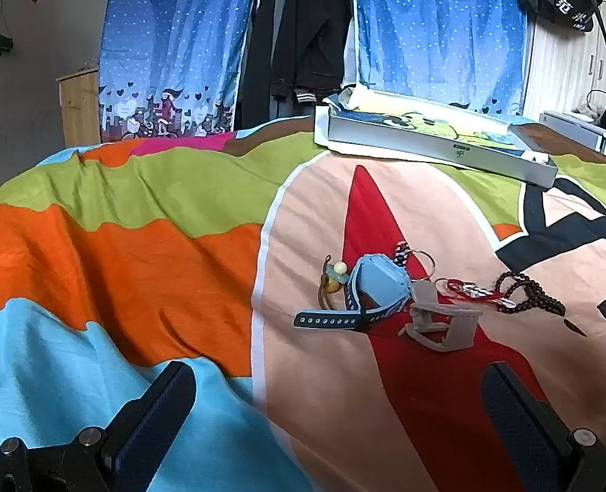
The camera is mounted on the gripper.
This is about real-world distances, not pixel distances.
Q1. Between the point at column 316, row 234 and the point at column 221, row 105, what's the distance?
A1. The estimated distance from the point at column 221, row 105 to the point at column 316, row 234 is 0.932 metres.

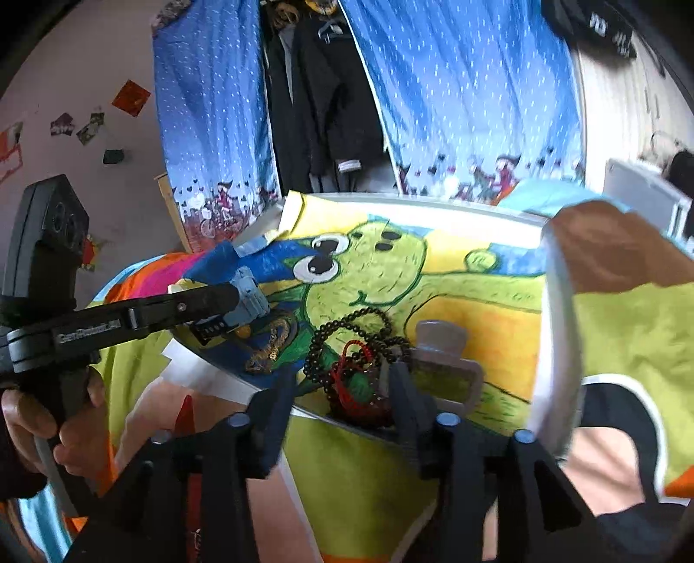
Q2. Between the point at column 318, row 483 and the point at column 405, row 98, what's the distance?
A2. The estimated distance from the point at column 405, row 98 to the point at column 318, row 483 is 0.845 metres.

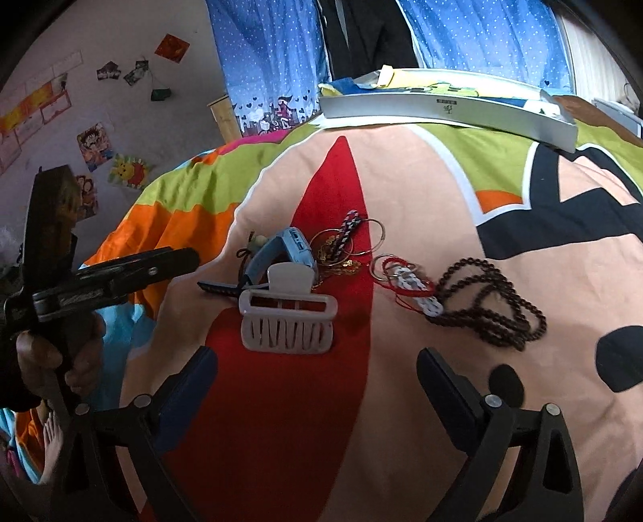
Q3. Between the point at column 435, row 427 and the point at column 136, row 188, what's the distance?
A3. The estimated distance from the point at column 136, row 188 to the point at column 435, row 427 is 2.278 metres.

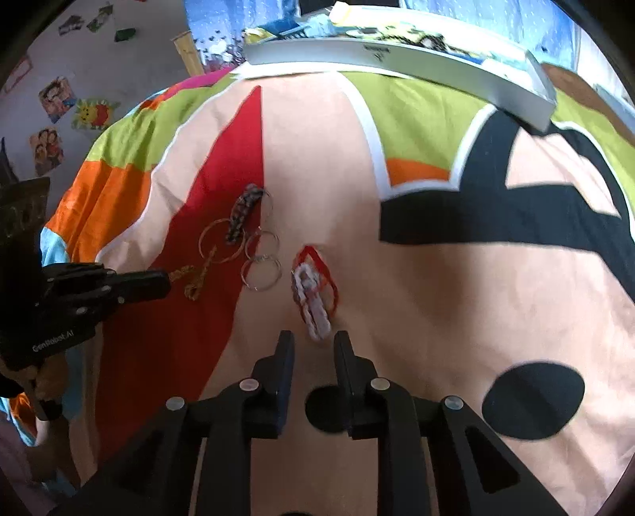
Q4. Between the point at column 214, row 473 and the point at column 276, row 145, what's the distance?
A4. The estimated distance from the point at column 276, row 145 to the point at column 214, row 473 is 0.234 metres.

